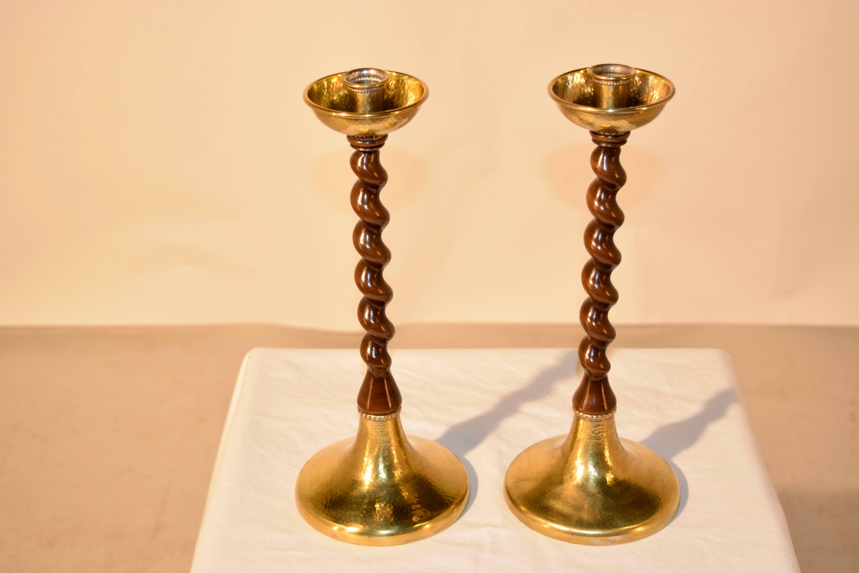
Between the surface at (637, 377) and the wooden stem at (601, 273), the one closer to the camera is the wooden stem at (601, 273).
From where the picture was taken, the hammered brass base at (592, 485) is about 1119 mm away.
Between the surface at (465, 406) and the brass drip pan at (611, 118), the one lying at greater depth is the surface at (465, 406).
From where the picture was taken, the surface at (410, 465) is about 1140 mm away.
